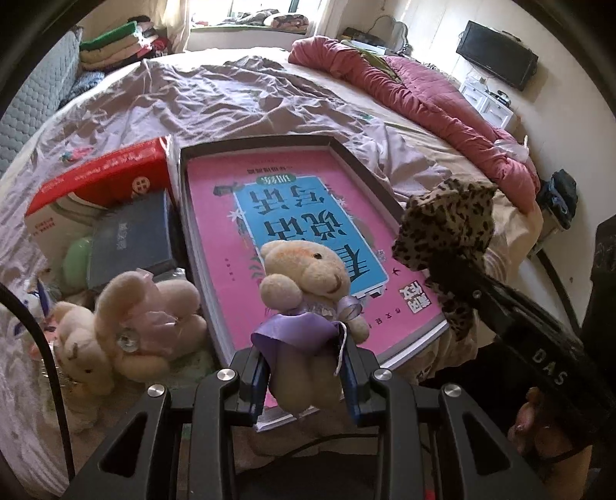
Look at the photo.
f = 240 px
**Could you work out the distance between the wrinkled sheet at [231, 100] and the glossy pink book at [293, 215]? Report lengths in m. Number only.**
0.400

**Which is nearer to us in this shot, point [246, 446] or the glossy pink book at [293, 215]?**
point [246, 446]

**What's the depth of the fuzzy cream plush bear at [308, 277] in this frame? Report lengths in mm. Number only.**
119

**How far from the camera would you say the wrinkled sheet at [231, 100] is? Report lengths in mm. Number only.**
418

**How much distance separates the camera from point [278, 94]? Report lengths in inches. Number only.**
18.2

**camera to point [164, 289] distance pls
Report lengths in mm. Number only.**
116

